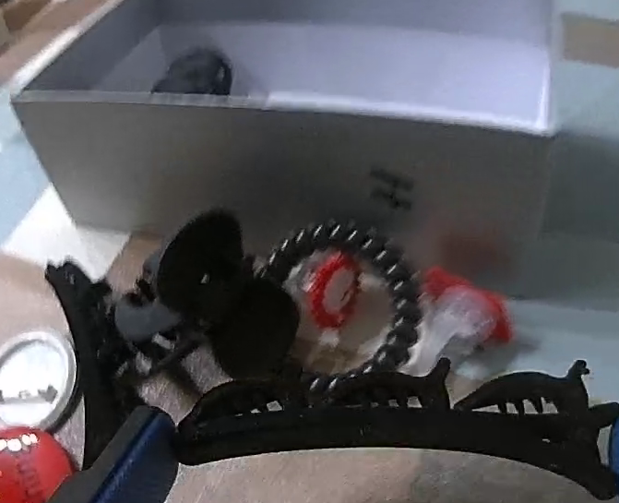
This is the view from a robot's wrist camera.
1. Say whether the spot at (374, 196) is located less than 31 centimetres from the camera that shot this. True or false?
True.
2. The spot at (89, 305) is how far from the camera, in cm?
18.2 centimetres.
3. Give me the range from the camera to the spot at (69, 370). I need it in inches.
6.8 inches.
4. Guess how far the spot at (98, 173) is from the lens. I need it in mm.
192 millimetres.
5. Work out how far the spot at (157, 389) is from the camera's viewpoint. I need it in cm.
16.9 centimetres.
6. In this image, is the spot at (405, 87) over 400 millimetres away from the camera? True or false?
False.
